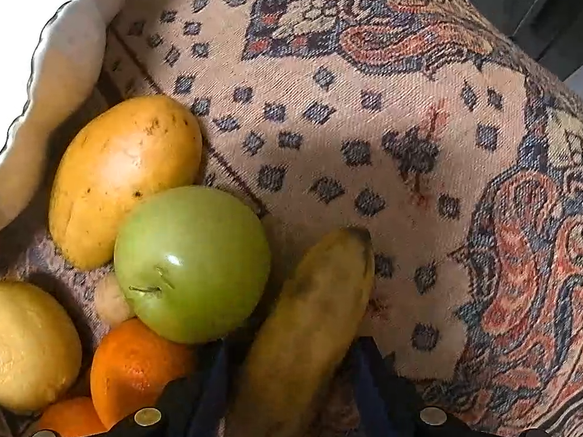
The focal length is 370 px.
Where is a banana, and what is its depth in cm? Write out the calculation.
Pixel: (301, 344)
Opposite edges: (258, 331), (336, 369)
Size in pixels = sqrt((336 - 258)**2 + (369 - 331)**2) = 87 px
Real size ~ 2.6 cm
Depth = focal length * real size / size in pixels = 370 * 2.6 / 87 = 11.1 cm
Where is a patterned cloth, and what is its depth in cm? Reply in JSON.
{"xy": [551, 286], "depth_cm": 11.5}
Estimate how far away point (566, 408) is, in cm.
11.1
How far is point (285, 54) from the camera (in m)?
0.133
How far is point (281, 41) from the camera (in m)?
0.133
